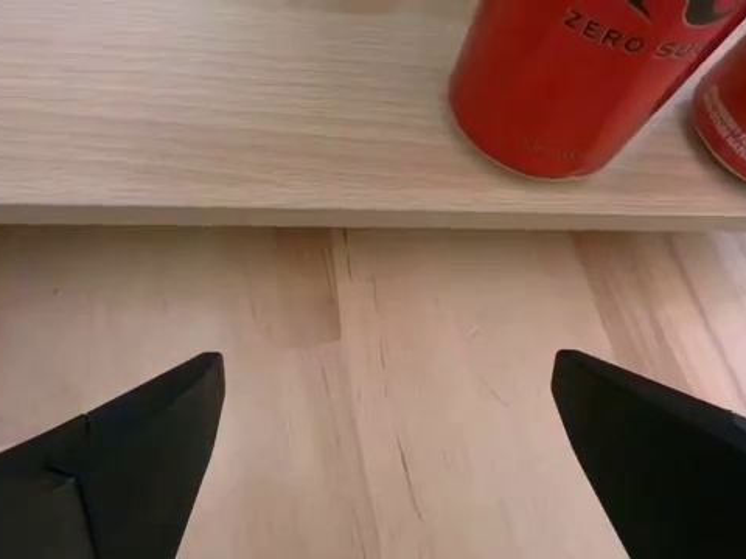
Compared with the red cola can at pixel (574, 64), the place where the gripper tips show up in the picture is lower.
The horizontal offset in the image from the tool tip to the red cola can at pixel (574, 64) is 4.9 centimetres right.
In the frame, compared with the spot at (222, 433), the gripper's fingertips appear higher.
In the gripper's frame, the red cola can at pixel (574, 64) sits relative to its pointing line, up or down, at 6.3 centimetres up.
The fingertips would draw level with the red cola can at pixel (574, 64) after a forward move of 4.8 centimetres.
